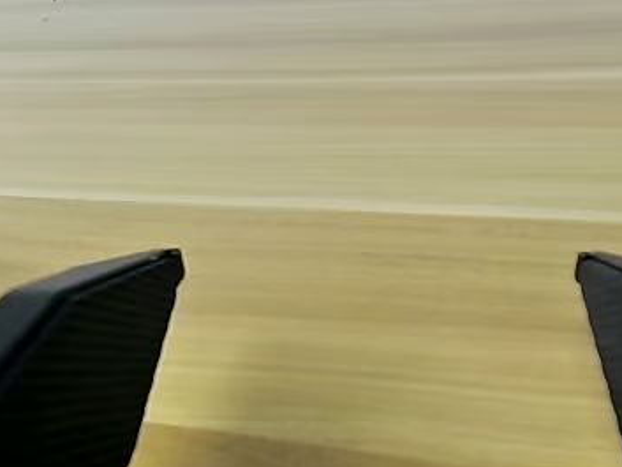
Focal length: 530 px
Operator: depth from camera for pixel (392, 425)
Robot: approx. 112 mm
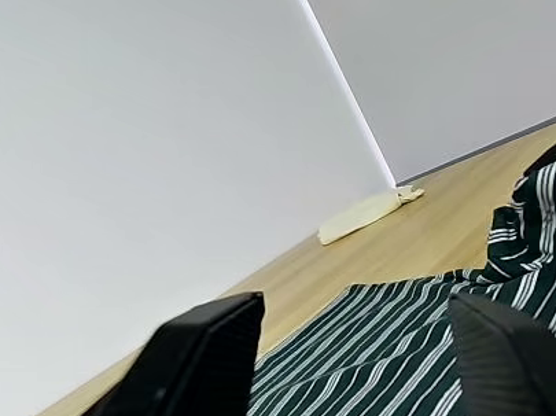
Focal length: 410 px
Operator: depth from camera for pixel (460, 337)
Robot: approx. 84 mm
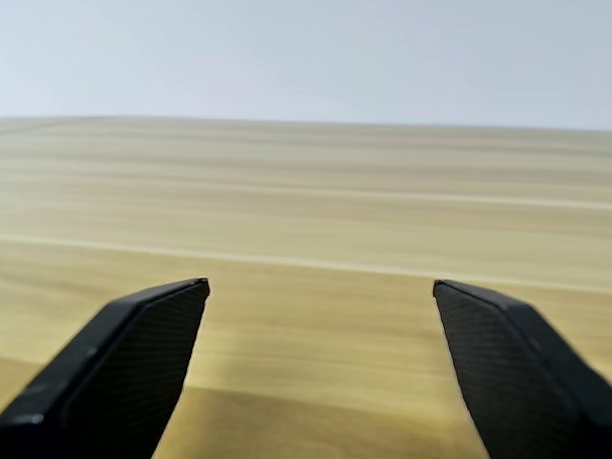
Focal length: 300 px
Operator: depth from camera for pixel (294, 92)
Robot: approx. 527 mm
